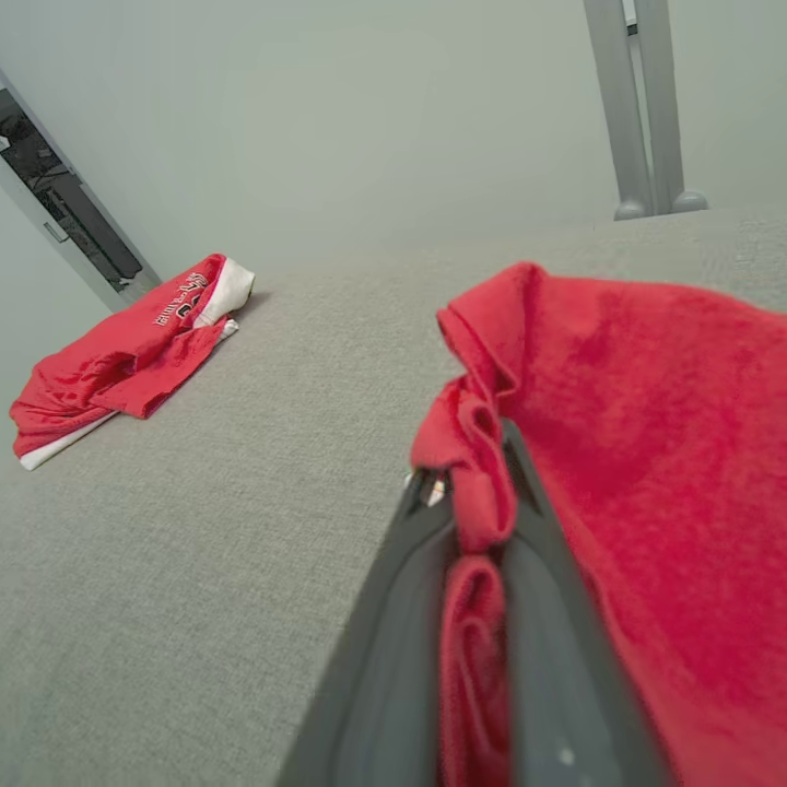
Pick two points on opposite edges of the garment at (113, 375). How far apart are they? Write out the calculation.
True size ≈ 22.3 cm
Edges: (16, 439), (251, 287)
Size in pixels = √((251 - 16)² + (439 - 287)²) = 280 px
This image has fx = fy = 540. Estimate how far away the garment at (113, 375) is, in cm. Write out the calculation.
Depth = focal length × true size / size in pixels = 540 × 22.3 / 280 = 43.0 cm
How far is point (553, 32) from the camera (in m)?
0.57
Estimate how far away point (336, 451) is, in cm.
28.4
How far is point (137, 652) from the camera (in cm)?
24.2
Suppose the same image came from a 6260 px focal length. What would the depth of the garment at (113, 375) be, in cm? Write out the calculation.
Depth = focal length × true size / size in pixels = 6260 × 22.3 / 280 = 498.6 cm
